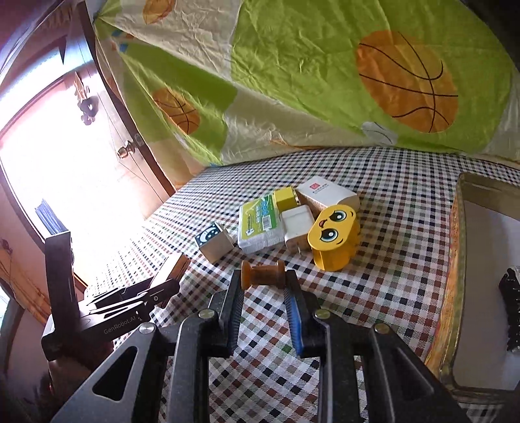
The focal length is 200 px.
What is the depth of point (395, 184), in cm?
22.3
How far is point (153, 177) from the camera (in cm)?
70.3
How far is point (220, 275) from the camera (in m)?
0.229
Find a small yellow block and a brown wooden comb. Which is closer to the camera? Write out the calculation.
Small yellow block: pixel (285, 199), depth ≈ 23.9 cm
Brown wooden comb: pixel (262, 274), depth ≈ 12.3 cm
Depths: 12.3 < 23.9
Closer to the camera: brown wooden comb
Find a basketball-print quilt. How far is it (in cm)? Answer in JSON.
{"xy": [325, 81], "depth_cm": 23.8}
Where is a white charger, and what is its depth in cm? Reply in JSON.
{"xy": [297, 224], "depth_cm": 21.1}
